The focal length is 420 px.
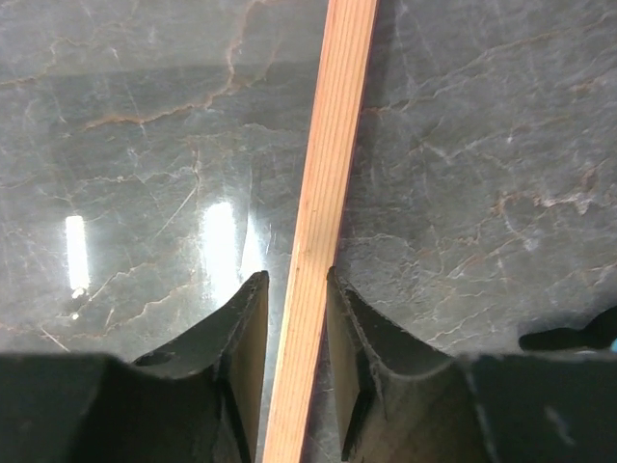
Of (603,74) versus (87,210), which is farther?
(87,210)

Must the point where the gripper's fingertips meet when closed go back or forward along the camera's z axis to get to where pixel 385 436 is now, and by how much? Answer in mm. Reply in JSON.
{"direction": "back", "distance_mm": 92}

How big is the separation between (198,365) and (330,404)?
0.521 ft

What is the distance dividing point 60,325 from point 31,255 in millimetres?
42

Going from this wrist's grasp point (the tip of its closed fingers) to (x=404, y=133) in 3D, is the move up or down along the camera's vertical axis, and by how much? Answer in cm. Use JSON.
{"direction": "up", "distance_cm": 5.9}

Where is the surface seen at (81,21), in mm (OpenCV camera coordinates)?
(-108, -99, 195)

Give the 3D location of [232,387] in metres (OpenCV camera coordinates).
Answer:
(-0.012, 0.024, 0.064)

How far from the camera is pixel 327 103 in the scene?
0.554 feet

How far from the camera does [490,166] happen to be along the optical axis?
178mm

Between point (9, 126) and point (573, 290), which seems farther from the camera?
point (9, 126)

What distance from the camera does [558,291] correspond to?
183mm

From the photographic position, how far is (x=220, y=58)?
0.19 meters

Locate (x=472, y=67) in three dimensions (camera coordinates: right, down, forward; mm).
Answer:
(67, -67, 172)

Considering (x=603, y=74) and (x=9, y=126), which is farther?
(x=9, y=126)

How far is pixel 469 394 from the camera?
3.2cm

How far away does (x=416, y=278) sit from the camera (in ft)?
0.63

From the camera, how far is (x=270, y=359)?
20.9cm

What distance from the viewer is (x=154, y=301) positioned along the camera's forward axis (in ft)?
0.71

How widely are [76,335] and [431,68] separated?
0.23 meters

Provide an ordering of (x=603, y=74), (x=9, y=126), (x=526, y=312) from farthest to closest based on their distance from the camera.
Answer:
(x=9, y=126) > (x=526, y=312) > (x=603, y=74)

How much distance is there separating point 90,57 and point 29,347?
16.6 cm

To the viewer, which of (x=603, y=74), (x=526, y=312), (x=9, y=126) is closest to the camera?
(x=603, y=74)

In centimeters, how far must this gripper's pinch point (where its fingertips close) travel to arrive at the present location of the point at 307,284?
3.2

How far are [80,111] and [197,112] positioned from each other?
0.06 m

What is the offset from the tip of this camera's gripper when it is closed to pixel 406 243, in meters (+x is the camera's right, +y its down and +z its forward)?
(0.048, -0.012, 0.040)

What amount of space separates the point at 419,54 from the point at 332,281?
4.21 inches

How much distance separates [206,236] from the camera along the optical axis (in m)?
0.20
